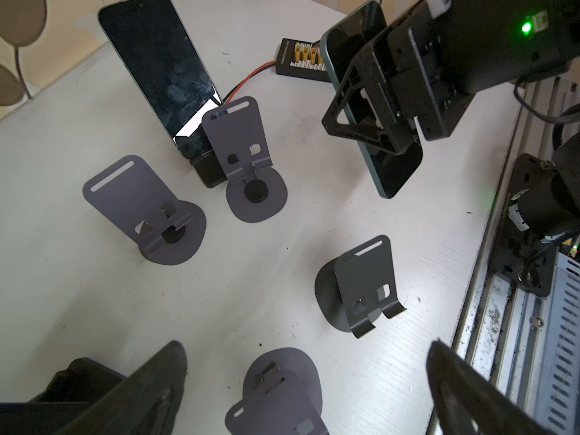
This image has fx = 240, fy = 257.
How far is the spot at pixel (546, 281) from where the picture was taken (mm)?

275

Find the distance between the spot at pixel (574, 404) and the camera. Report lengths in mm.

236

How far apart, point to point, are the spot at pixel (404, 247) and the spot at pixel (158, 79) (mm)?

339

